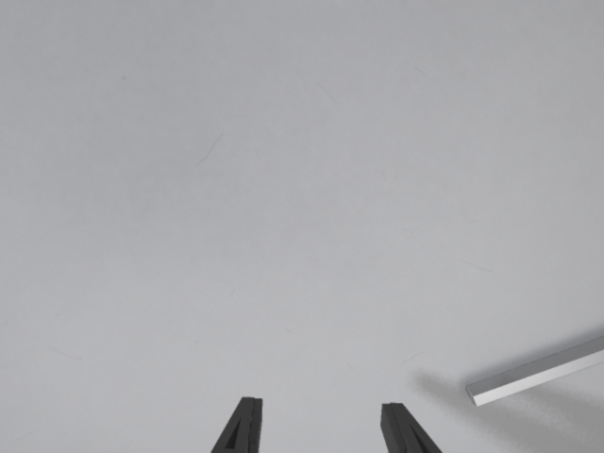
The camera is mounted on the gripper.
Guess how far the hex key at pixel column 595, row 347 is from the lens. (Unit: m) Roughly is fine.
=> 0.18m.
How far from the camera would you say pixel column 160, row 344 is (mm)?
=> 182mm.
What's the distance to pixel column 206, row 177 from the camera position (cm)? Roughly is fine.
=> 17cm.
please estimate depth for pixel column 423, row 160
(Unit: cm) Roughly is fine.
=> 17cm.
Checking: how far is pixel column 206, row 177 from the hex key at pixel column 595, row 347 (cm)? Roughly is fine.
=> 17cm.
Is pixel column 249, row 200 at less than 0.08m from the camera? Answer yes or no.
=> No.
